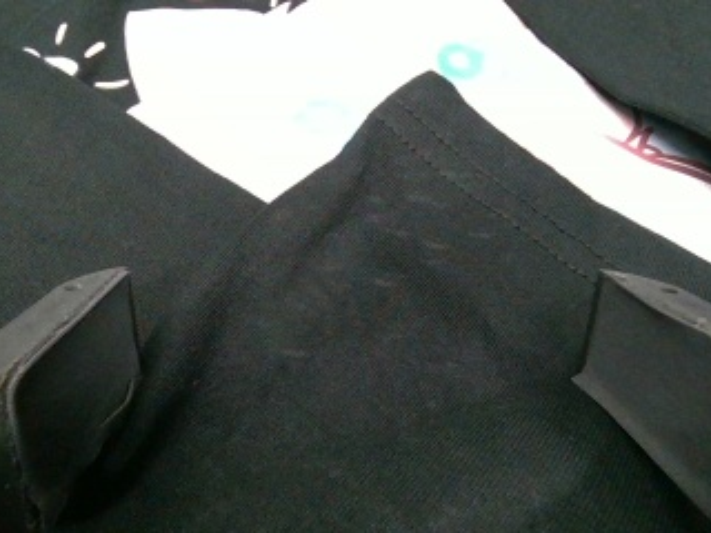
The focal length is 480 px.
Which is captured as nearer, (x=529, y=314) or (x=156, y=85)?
(x=529, y=314)

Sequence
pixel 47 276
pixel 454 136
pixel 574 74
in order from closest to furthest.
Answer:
pixel 47 276 → pixel 454 136 → pixel 574 74

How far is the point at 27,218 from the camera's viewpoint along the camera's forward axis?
0.105m

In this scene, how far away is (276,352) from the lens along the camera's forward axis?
97 millimetres

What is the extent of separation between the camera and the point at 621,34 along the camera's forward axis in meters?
0.147

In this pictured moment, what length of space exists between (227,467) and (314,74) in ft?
0.349

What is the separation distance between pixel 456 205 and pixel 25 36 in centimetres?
13.8

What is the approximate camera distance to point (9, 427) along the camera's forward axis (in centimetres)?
5.3

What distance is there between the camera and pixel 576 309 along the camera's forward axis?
0.104 m

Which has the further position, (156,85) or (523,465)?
(156,85)

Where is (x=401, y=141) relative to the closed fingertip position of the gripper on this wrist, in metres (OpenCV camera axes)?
(0.011, -0.038, 0.003)

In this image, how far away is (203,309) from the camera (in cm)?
10.0

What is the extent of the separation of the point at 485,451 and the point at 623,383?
0.086 feet

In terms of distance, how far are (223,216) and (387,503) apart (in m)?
0.070

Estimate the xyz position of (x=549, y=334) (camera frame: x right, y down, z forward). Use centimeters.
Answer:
(3.9, 1.4, 10.2)

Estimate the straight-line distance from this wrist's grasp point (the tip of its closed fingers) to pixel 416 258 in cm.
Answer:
1.7

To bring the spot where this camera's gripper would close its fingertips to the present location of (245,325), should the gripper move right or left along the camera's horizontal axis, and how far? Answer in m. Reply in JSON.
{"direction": "left", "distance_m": 0.023}

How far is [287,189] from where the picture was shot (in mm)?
115

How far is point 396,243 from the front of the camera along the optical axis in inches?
4.29

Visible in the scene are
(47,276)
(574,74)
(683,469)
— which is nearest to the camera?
(683,469)

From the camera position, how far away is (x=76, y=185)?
111 millimetres

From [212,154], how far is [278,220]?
2.9 centimetres

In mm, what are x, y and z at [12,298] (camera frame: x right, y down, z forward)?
(-69, 6, 90)

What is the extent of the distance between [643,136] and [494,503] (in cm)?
10.0

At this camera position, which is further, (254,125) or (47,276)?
(254,125)

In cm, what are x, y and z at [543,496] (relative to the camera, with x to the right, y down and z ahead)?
(2.9, 3.6, 7.8)

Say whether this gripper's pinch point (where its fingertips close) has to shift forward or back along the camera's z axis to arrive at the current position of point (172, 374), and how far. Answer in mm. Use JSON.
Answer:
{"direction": "back", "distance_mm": 26}
